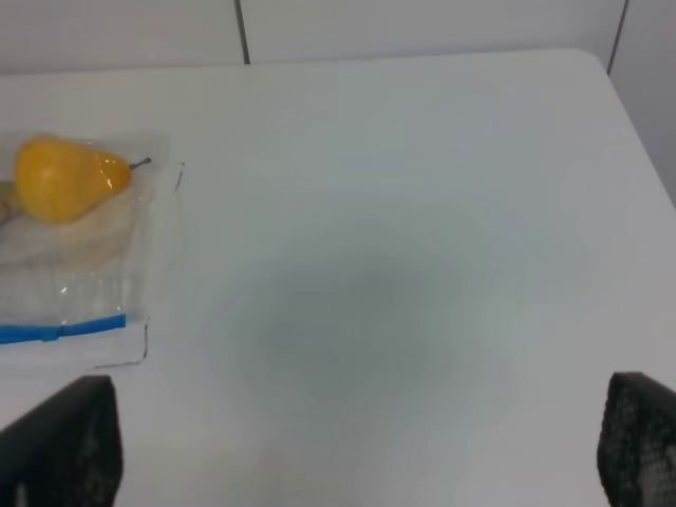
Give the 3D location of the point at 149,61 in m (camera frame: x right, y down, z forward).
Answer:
(-0.206, -0.217, 0.711)

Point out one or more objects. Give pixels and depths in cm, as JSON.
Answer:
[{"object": "pear", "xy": [63, 180], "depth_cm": 51.7}]

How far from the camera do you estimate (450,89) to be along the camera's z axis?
2.078ft

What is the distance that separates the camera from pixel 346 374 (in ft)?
1.405

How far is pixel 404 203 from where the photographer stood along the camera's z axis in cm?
53.2

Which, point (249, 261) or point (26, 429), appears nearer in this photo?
point (26, 429)

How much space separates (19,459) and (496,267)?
0.425 metres

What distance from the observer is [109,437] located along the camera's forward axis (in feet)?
0.379

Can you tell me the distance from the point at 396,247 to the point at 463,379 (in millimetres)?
125

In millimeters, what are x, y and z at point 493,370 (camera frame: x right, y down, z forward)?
(104, 74, 422)

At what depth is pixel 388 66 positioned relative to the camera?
66.9 centimetres

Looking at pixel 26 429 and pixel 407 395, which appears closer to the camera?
pixel 26 429

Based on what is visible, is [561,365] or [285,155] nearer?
[561,365]

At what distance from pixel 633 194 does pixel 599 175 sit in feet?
0.105

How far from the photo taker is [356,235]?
0.512m

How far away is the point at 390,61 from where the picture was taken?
674 millimetres

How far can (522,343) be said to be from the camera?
0.434 meters

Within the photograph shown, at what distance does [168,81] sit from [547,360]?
482 millimetres
